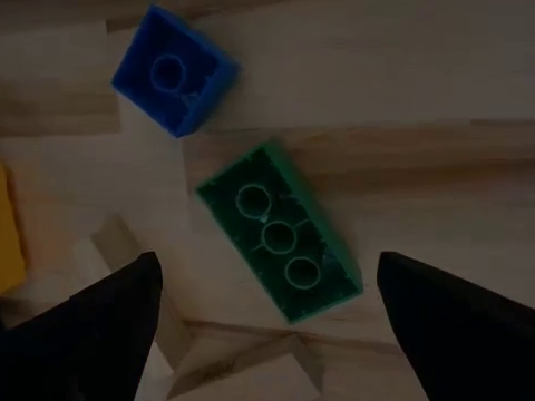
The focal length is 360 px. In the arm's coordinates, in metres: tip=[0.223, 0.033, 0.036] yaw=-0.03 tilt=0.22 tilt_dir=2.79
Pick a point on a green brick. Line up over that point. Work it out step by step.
Green brick: pixel (256, 196)
Going straight down, the gripper lands at: (282, 238)
Gap right in the picture ~ -0.010 m
Gap up in the picture ~ 0.015 m
Picture right, in the arm's axes = (cos(yaw), sin(yaw)) = (cos(-0.03), sin(-0.03)) = (1.000, -0.030)
Picture up, in the arm's axes = (-sin(yaw), cos(yaw)) = (0.030, 1.000)
Move = gap right * picture right + gap up * picture up = -0.010 * (1.000, -0.030) + 0.015 * (0.030, 1.000) = (-0.010, 0.015) m
Target = tip + move = (0.223, 0.033) + (-0.010, 0.015) = (0.213, 0.048) m
Distance to move = sqrt((-0.010)**2 + 0.015**2) = 0.018 m
Already lined up (within 0.02 m)? 0.018 < 0.02, so yes
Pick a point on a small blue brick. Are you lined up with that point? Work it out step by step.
Small blue brick: pixel (175, 76)
Going straight down, the gripper lands at: (282, 238)
Gap right in the picture ~ -0.041 m
Gap up in the picture ~ 0.058 m
Picture right, in the arm's axes = (cos(yaw), sin(yaw)) = (cos(-0.03), sin(-0.03)) = (1.000, -0.030)
Picture up, in the arm's axes = (-sin(yaw), cos(yaw)) = (0.030, 1.000)
Move = gap right * picture right + gap up * picture up = -0.041 * (1.000, -0.030) + 0.058 * (0.030, 1.000) = (-0.039, 0.059) m
Target = tip + move = (0.223, 0.033) + (-0.039, 0.059) = (0.184, 0.092) m
Distance to move = sqrt((-0.039)**2 + 0.059**2) = 0.071 m
Lined up (within 0.02 m)? 0.071 >= 0.02, so no
